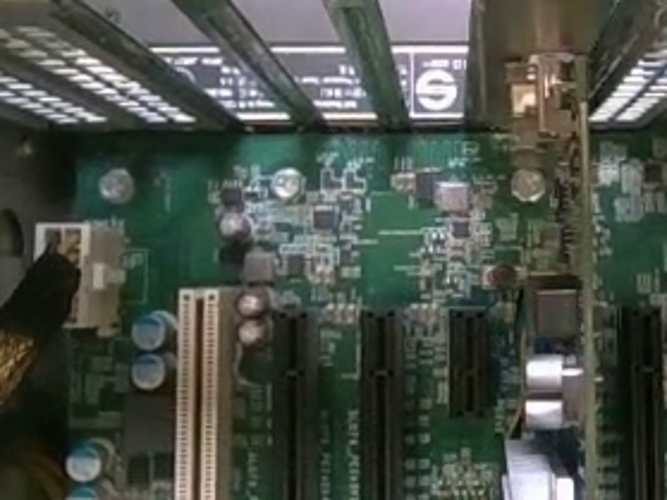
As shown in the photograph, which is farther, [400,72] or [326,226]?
[326,226]

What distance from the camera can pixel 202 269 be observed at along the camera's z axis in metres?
0.236

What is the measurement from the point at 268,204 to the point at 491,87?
0.074 metres

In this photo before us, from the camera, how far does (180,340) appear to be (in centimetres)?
22.2

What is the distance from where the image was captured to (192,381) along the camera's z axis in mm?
222

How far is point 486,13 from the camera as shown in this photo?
0.132m

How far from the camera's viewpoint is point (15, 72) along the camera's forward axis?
0.565ft

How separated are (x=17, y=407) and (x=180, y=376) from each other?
0.113 feet

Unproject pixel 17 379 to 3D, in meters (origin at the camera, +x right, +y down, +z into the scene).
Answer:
(-0.053, 0.022, 0.172)

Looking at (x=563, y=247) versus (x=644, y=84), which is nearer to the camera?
(x=644, y=84)

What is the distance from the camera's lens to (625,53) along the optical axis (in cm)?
14.9

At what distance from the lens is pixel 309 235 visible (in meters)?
0.233

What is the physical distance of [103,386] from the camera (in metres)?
0.235

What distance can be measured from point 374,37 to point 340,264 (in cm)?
9.0

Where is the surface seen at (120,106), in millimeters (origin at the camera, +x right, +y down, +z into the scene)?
(-44, -31, 206)

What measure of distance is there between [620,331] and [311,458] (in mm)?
79

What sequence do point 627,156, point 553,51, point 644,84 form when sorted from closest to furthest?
point 553,51
point 644,84
point 627,156

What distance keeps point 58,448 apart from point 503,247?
11.5cm

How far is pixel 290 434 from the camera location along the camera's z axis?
0.749 ft

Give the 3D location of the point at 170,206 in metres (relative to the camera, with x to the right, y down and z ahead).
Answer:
(-0.039, -0.011, 0.237)

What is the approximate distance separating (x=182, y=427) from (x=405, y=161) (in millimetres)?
80

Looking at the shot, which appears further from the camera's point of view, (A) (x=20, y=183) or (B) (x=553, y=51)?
(A) (x=20, y=183)

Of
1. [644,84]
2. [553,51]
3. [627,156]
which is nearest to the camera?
[553,51]
